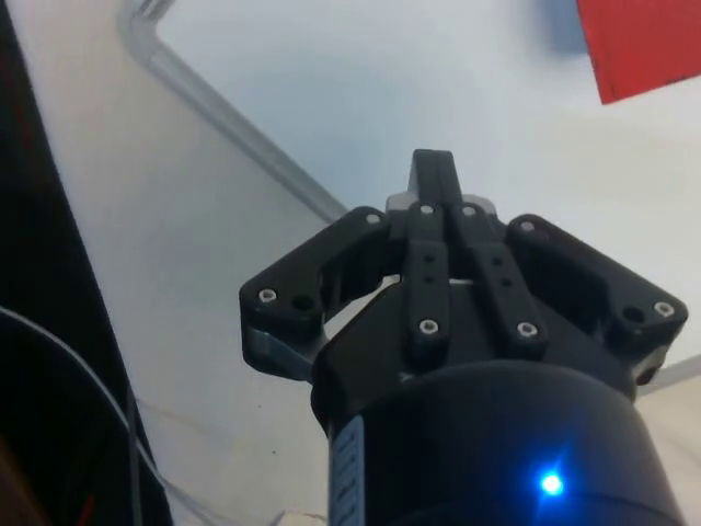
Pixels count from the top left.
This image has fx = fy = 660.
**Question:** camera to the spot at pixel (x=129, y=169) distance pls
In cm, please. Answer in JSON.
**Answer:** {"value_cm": 40.7}

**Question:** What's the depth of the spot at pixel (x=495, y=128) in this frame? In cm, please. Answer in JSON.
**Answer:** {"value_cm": 35.0}

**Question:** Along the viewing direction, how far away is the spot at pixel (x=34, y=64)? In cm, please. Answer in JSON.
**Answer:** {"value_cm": 36.8}

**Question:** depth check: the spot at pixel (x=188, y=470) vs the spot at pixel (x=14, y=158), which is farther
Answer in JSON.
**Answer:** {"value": "spot at pixel (x=14, y=158)"}

